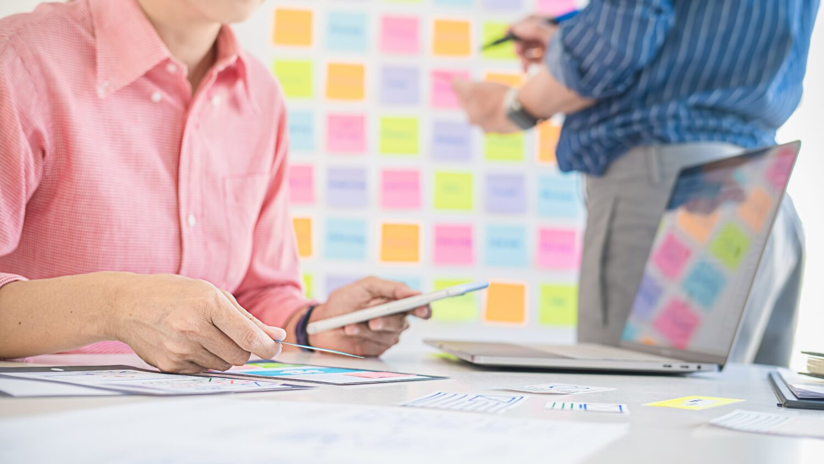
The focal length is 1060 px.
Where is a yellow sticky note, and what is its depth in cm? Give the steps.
Location: (695, 402)
Edge pixels: (644, 404), (746, 399)
Apparent size = √((746 - 644)² + (404 - 399)²) = 102 px
Physical size ≈ 9.2 cm
Depth = focal length × physical size / apparent size = 1060 × 9.2 / 102 = 95.6 cm
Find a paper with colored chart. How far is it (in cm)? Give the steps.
Location: (316, 374)
Edge pixels: (209, 371), (445, 377)
Apparent size = √((445 - 209)² + (377 - 371)²) = 236 px
Physical size ≈ 22.9 cm
Depth = focal length × physical size / apparent size = 1060 × 22.9 / 236 = 102.9 cm
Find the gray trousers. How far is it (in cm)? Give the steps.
Location: (635, 233)
Edge pixels: (588, 207), (797, 310)
Apparent size = √((797 - 588)² + (310 - 207)²) = 233 px
Physical size ≈ 35.6 cm
Depth = focal length × physical size / apparent size = 1060 × 35.6 / 233 = 162.0 cm
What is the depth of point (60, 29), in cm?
124.2
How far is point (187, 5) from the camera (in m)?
1.325
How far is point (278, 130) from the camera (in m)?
1.537
